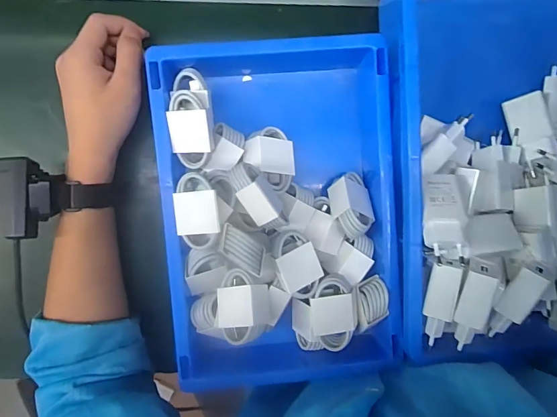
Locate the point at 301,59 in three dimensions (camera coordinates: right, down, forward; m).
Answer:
(0.023, -0.149, 0.377)

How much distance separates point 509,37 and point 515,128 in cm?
10.2

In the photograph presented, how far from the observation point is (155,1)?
38.3cm

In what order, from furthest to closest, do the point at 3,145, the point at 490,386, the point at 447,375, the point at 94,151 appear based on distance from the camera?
the point at 3,145 > the point at 94,151 > the point at 447,375 > the point at 490,386

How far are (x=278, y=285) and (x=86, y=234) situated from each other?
0.182m

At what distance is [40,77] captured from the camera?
0.380m

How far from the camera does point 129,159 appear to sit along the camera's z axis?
0.394 m

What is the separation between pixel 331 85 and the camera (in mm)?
384

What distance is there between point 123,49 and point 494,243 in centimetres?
37.1

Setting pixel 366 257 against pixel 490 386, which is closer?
pixel 490 386

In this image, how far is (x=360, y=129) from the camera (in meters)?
0.385

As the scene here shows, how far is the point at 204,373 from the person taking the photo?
0.374 meters

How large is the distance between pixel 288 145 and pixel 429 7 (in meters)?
0.221

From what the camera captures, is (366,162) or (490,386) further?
(366,162)

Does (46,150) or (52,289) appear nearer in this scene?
(52,289)

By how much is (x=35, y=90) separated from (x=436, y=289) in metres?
0.427

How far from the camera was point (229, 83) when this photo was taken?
0.377 metres

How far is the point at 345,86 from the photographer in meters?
0.382

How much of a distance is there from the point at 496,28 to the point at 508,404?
36.5 centimetres

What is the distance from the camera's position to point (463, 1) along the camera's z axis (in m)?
0.404

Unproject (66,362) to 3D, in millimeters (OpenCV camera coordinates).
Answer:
(-184, 134, 328)

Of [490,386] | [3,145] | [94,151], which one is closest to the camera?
[490,386]

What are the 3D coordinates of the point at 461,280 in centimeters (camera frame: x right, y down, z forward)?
(14.8, 5.8, 30.4)
